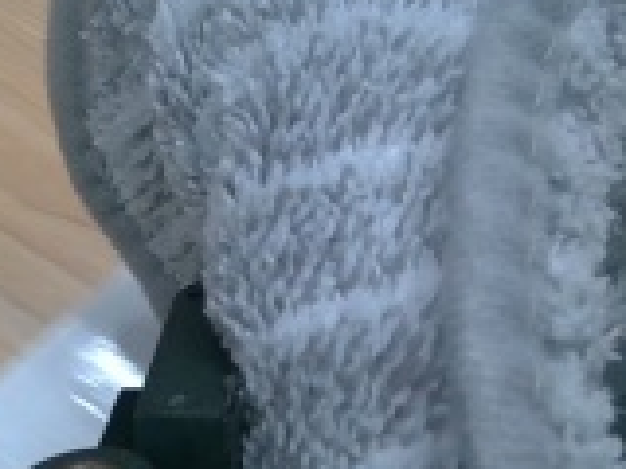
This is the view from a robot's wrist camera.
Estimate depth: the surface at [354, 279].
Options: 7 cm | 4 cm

7 cm

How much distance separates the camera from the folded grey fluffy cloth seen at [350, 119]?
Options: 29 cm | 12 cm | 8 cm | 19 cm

8 cm

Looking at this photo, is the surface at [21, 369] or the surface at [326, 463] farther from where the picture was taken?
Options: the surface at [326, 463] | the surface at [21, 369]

the surface at [21, 369]

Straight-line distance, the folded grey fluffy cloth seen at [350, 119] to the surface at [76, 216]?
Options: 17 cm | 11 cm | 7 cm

11 cm

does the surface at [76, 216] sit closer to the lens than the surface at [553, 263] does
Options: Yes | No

No

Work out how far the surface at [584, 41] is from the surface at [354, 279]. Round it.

3 cm.

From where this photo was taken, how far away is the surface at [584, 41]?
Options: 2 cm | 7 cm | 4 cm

7 cm

